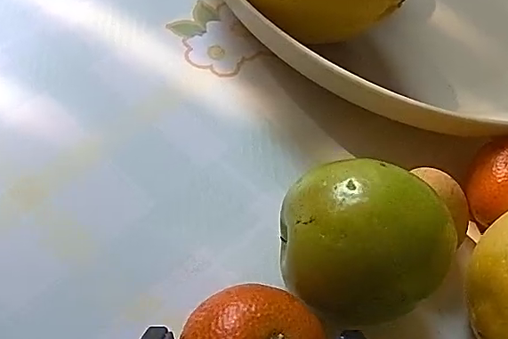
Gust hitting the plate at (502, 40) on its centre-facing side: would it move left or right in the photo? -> Right.
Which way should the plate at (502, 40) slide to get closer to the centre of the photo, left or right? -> Left.
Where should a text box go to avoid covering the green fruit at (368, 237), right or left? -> Left.
